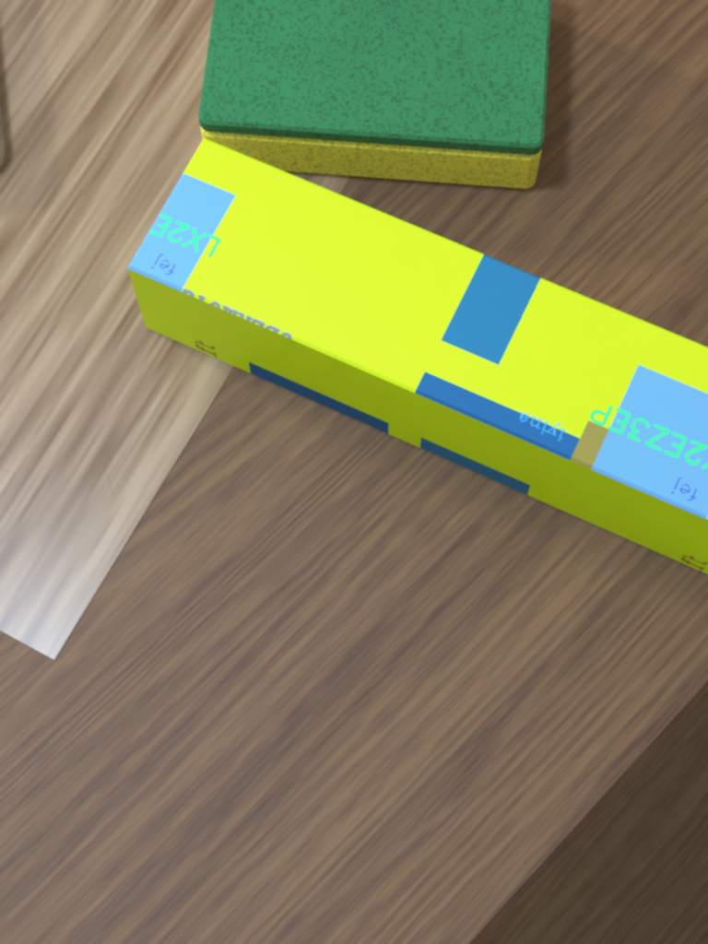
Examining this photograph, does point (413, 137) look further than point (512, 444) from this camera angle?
Yes

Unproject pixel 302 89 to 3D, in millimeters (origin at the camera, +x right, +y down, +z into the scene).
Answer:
(-16, -120, 483)

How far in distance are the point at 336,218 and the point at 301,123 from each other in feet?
0.15

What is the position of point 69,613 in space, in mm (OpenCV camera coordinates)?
(-84, 42, 454)

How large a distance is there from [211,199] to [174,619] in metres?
0.12

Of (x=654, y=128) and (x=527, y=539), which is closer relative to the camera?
(x=527, y=539)

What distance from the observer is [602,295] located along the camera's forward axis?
489 mm

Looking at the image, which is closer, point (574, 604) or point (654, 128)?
point (574, 604)

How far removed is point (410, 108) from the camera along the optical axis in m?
0.48

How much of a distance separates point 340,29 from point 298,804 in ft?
0.79

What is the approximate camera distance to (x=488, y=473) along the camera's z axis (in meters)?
0.46

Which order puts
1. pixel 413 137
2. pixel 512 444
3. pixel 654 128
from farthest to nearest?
1. pixel 654 128
2. pixel 413 137
3. pixel 512 444

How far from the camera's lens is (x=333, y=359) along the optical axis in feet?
1.44

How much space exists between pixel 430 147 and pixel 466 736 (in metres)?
0.18

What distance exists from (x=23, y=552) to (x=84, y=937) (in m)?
0.11

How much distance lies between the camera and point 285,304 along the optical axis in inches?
17.41

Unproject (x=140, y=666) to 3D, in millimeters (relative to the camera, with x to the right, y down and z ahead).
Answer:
(-62, 57, 449)

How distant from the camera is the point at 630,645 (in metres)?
0.45

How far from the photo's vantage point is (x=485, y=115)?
0.48 metres

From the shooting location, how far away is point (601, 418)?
1.409 feet

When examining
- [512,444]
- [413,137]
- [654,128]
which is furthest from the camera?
[654,128]

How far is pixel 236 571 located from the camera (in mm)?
459
